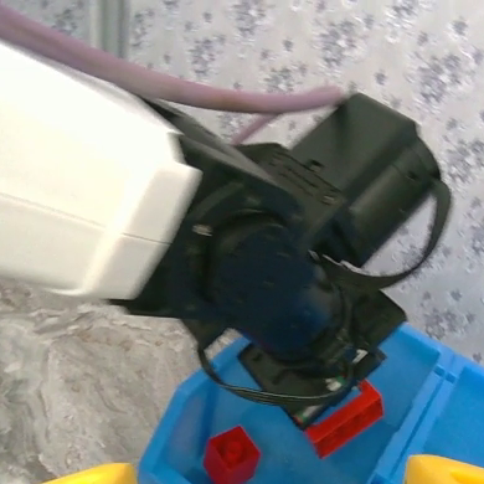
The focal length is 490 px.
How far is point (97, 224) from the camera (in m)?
0.129
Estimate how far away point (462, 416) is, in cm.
44.1
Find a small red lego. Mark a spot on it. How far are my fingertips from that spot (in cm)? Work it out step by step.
Where the fingertips would meet: pixel (270, 481), depth ≈ 9.3 cm
Small red lego: pixel (231, 459), depth ≈ 39.2 cm
Ahead = object depth − fingertip depth = 39.2 − 9.3 = 29.9 cm
Right of the fingertips ≈ -2.8 cm
Down from the fingertips ≈ 9.5 cm
Straight-line distance = √(ahead² + right² + down²) = √(29.9² + (-2.8)² + 9.5²) = 31.5 cm
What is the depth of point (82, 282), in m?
0.136
